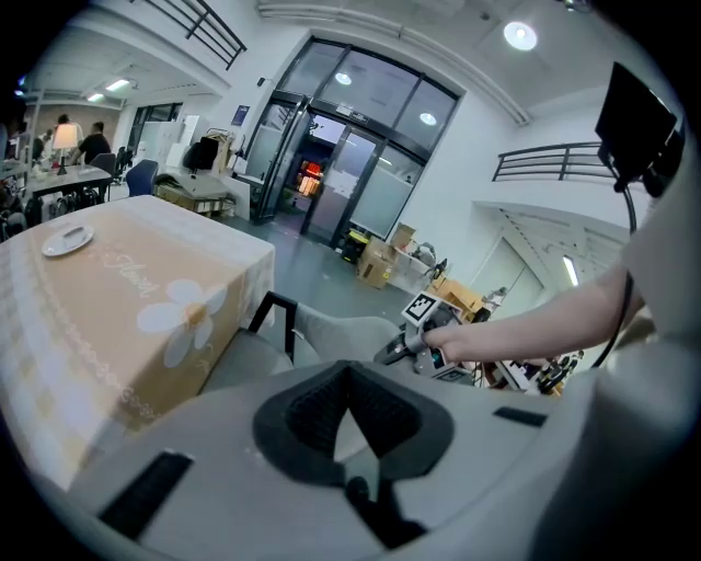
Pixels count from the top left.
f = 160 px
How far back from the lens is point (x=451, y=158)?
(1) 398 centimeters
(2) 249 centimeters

(2)

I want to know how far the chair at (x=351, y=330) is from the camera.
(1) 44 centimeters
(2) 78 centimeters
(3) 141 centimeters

(1)

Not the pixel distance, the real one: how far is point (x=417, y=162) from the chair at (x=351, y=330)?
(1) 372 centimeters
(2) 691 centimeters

(1)

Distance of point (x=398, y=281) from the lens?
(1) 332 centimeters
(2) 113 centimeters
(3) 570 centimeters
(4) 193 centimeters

(1)

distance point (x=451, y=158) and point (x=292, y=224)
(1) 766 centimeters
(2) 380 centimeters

(2)

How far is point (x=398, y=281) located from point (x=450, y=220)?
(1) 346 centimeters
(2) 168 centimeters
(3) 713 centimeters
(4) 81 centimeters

(2)

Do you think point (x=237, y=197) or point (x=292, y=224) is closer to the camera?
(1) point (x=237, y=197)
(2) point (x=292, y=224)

(1)

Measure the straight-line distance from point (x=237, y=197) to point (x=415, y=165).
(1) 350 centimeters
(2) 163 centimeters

(1)

